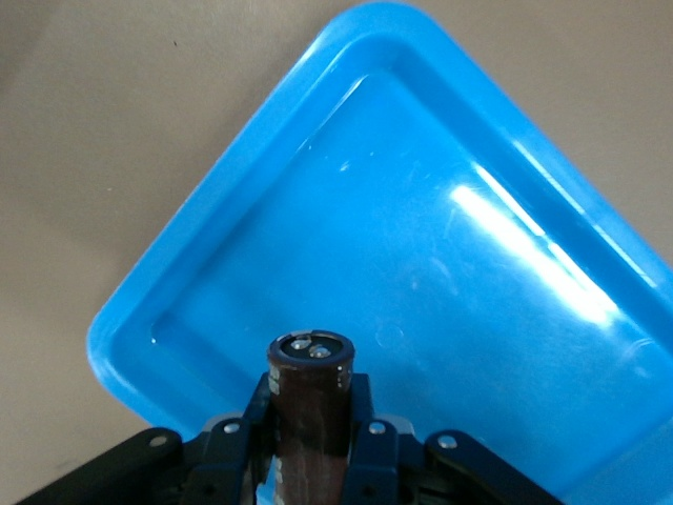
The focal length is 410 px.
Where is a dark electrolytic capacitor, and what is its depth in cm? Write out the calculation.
Location: (309, 362)
Endpoints: (278, 417), (349, 417)
Apparent size = 349 − 278 = 71 px
Real size ≈ 2.3 cm
Distance = focal length × real size ÷ apparent size = 410 × 2.3 ÷ 71 = 13.3 cm
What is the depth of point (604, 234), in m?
0.196
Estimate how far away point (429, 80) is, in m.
0.192
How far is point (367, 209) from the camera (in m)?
0.226
